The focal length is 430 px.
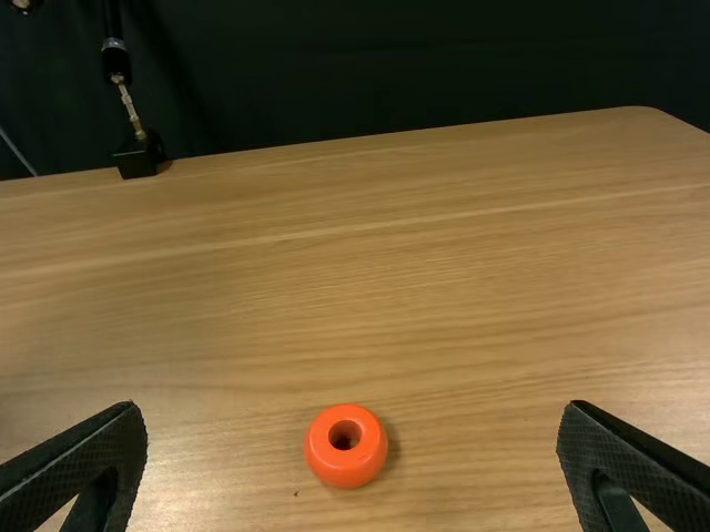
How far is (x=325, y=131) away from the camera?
68.4cm

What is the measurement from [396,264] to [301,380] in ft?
0.443

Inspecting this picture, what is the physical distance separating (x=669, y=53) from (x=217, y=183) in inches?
26.01

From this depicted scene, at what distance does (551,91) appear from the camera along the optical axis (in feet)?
2.116

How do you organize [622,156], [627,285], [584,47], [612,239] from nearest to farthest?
[627,285] < [612,239] < [622,156] < [584,47]

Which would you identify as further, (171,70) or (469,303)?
(171,70)

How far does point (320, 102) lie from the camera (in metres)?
0.659

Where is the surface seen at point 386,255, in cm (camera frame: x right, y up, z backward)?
(3.4, 1.1, -37.6)

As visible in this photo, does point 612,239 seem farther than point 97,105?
No

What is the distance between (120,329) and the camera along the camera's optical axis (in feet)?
1.094

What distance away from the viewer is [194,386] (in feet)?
0.927

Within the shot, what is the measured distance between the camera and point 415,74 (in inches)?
24.95

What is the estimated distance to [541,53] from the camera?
0.615 metres

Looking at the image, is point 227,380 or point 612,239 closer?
point 227,380

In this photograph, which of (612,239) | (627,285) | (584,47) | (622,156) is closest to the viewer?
(627,285)

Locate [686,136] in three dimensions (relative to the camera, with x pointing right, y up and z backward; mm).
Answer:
(401, 156, -505)

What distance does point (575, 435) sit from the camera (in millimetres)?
87

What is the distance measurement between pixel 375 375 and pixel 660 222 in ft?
0.981

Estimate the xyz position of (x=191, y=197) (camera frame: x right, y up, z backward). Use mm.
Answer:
(-181, 81, -498)

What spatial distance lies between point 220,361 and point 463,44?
0.555 m

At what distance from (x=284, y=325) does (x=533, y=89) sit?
0.554 metres

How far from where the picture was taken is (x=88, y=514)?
8.1 cm

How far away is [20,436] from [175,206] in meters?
0.280
